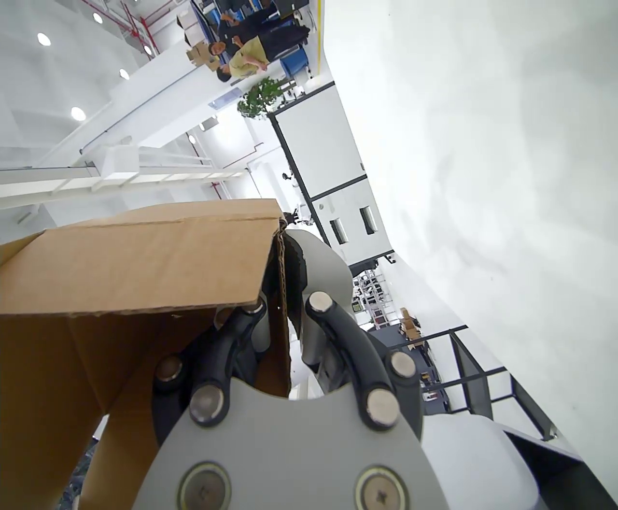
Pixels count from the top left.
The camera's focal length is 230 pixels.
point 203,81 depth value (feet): 13.5
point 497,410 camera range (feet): 7.2
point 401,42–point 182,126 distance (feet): 18.7
